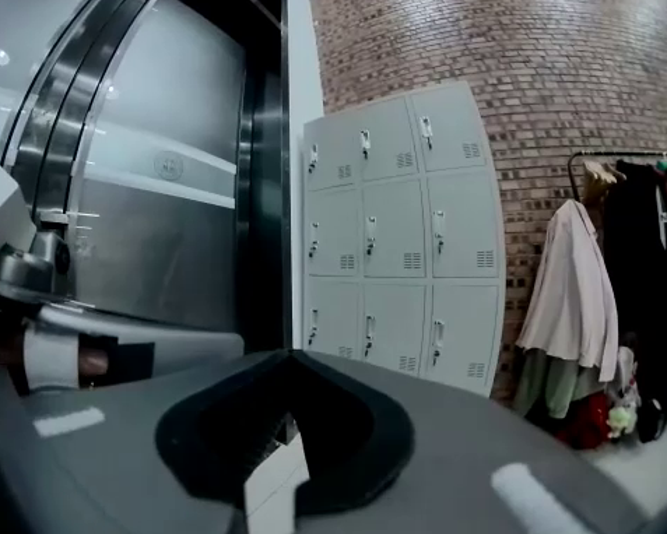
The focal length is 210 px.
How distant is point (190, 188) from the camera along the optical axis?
0.719 m

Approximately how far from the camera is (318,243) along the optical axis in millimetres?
1054

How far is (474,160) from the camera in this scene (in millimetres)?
752

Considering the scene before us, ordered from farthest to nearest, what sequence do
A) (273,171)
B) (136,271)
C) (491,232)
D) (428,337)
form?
1. (273,171)
2. (428,337)
3. (491,232)
4. (136,271)

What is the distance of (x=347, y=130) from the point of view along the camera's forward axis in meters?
0.971

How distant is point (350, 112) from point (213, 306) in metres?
1.190

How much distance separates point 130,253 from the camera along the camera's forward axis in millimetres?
517

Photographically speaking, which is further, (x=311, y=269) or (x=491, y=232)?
(x=311, y=269)

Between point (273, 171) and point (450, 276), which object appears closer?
point (450, 276)

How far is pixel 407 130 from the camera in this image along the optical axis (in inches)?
33.67

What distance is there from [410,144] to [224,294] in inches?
43.03

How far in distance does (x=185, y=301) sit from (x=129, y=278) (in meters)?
0.239

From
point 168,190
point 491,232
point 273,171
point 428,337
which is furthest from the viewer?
point 273,171

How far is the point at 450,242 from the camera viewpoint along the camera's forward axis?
81.3cm

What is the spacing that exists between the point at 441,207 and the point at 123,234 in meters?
1.195

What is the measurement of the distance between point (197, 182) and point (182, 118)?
31.0 cm

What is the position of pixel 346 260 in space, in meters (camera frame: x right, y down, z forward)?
(0.060, -0.029, 0.996)

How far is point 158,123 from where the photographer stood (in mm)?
548

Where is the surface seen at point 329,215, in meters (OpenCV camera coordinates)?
(-0.017, -0.252, 1.026)

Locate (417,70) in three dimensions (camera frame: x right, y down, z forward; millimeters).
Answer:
(680, -1402, 1159)

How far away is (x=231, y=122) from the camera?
0.881 meters

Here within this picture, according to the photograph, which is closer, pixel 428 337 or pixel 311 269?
pixel 428 337

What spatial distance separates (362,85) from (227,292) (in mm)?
1767
